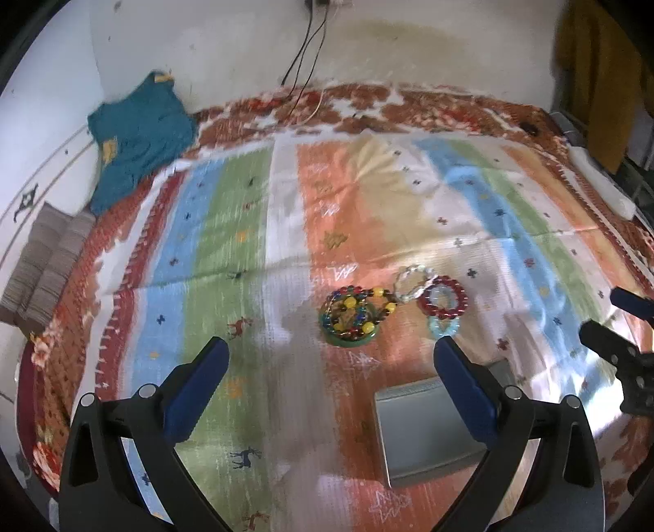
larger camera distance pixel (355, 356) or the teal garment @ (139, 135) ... The teal garment @ (139, 135).
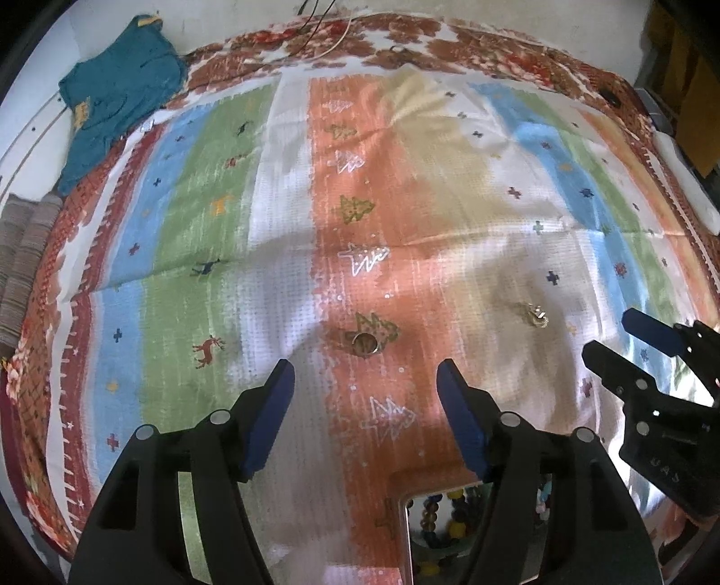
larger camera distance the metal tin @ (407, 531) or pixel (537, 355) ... Pixel (537, 355).
